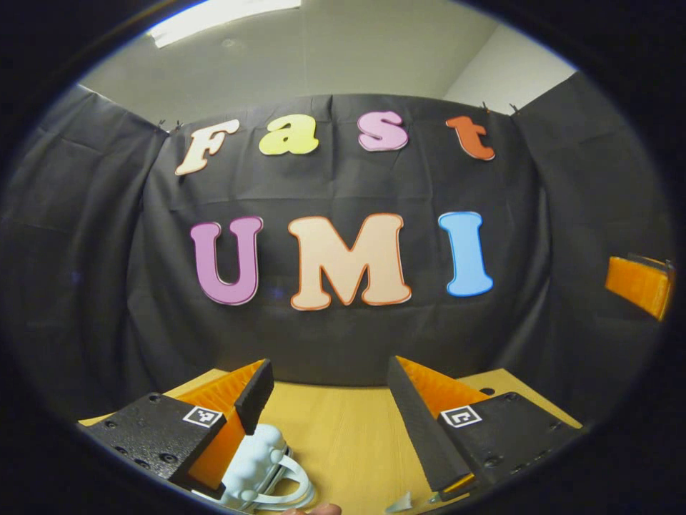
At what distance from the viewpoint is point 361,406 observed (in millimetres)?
525

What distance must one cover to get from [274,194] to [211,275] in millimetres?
378

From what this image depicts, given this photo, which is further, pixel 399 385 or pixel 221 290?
pixel 221 290

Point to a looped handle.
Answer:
[291,466]

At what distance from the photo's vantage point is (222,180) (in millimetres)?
739

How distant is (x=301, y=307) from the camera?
65.7cm

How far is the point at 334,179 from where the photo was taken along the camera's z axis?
2.316ft

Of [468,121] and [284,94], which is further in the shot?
[284,94]

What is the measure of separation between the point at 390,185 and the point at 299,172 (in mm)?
310

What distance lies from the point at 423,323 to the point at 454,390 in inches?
22.75

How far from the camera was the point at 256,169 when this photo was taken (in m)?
0.735

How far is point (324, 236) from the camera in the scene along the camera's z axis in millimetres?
652

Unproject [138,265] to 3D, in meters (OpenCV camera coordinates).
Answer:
(-0.930, 0.037, 0.731)

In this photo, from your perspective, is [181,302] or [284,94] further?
[284,94]

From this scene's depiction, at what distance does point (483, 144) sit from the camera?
685 mm

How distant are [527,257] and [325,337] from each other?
0.751 meters

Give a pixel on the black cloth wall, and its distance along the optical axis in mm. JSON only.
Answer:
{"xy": [333, 336], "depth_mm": 648}

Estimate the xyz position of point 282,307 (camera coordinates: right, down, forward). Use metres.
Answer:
(-0.183, 0.174, 0.664)

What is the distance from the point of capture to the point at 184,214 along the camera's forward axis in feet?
2.391

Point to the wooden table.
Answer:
(339,436)
